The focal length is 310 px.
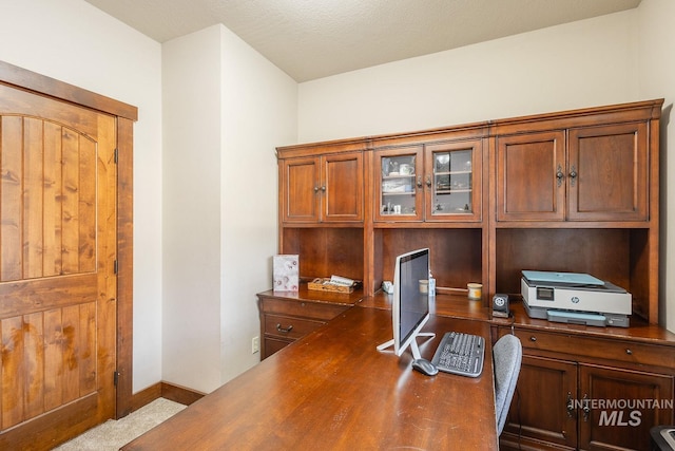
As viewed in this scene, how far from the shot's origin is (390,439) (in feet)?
2.95

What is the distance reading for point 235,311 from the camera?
8.11 feet

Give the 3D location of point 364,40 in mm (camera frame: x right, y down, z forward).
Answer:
(219, -1505, 2549)

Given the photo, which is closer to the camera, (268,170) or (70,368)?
(70,368)

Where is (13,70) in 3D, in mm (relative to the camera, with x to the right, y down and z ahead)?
(-1801, -861, 1736)

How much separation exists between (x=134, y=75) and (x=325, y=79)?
1668mm

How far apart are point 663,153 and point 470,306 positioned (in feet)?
4.85

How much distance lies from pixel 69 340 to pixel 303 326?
1536mm

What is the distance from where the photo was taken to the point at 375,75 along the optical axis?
296 cm

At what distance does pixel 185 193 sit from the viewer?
8.21ft

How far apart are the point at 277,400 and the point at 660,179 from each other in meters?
2.50

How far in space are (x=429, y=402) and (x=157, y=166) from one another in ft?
8.51

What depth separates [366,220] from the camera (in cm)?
257

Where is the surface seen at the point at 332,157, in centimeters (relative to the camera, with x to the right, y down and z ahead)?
(-4, -58, 270)

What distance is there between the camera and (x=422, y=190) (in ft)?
7.85

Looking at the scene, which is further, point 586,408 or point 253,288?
point 253,288

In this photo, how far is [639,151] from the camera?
1.86m

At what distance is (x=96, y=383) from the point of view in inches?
84.8

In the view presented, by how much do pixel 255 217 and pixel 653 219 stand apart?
269cm

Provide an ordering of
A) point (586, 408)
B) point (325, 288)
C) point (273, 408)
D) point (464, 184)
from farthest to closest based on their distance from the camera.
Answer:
1. point (325, 288)
2. point (464, 184)
3. point (586, 408)
4. point (273, 408)

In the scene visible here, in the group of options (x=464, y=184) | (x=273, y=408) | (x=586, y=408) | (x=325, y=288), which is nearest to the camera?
(x=273, y=408)

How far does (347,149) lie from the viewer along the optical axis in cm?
265

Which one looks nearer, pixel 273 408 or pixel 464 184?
pixel 273 408
